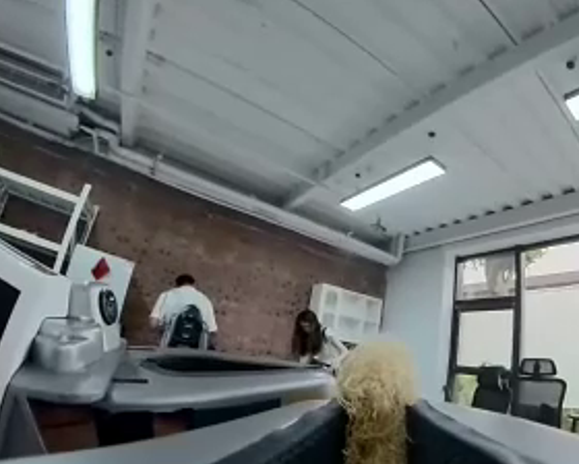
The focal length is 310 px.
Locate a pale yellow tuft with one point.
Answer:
(373,427)

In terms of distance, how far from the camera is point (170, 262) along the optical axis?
3.337 meters

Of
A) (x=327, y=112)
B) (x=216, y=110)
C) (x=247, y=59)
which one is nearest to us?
(x=247, y=59)

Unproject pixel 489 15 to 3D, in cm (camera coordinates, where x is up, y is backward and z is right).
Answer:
(118.2, -123.8, 96.5)

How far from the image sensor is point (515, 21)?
3.908 ft

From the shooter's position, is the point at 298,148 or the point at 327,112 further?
the point at 298,148

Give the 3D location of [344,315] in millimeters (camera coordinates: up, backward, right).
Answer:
(-1050, -3781, 655)

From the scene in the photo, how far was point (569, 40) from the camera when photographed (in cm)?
98.4

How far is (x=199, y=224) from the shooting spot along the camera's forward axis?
11.632 ft

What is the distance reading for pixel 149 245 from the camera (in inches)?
129.48

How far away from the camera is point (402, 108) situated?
209.5 cm

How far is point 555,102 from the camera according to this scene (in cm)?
150.7

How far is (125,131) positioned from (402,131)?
2576 mm

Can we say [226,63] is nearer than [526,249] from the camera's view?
Yes

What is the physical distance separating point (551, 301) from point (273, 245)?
10.656ft

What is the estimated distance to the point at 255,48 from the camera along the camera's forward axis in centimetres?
197.5

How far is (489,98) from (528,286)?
7.369 ft

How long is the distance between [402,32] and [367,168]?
4.918ft
